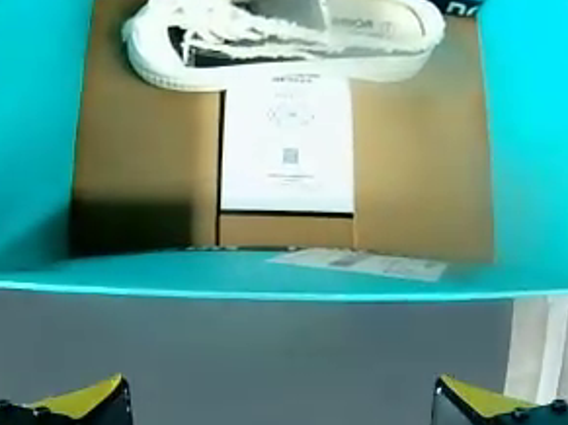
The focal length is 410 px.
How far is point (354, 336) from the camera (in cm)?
35.2
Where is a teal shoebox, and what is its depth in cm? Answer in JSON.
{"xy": [8, 112], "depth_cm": 22.9}
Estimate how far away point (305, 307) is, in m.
0.351
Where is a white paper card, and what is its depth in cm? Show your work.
Pixel: (287, 141)
Opposite edges: (223, 146), (350, 146)
Apparent span = 350 - 223 = 127 px
True span ≈ 10.9 cm
Distance from the camera = focal length · true span / apparent span = 410 · 10.9 / 127 = 35.2 cm
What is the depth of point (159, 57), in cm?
29.7
